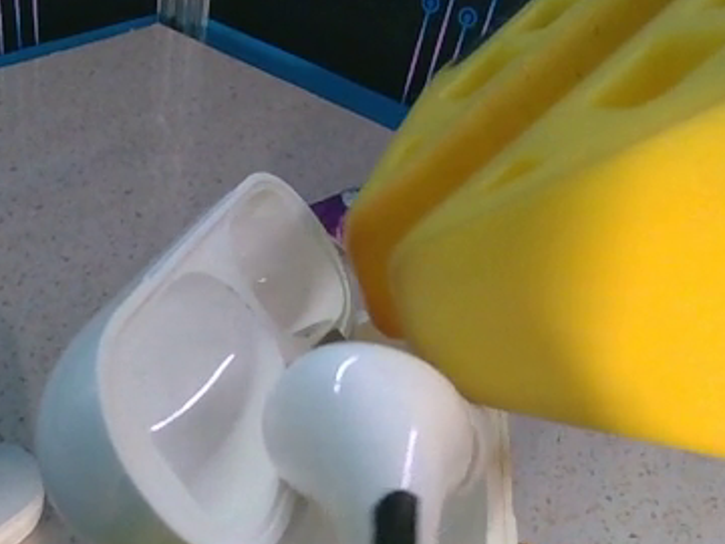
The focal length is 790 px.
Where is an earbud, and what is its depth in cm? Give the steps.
Location: (367, 432)
Opposite edges: (267, 446), (444, 501)
Apparent size = sqrt((444 - 267)**2 + (501 - 446)**2) = 185 px
Real size ~ 1.4 cm
Distance from the camera = focal length * real size / apparent size = 790 * 1.4 / 185 = 6.0 cm
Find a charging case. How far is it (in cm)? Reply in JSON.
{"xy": [158, 468], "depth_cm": 5.2}
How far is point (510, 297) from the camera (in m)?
0.064
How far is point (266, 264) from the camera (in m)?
0.087
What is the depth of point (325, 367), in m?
0.061
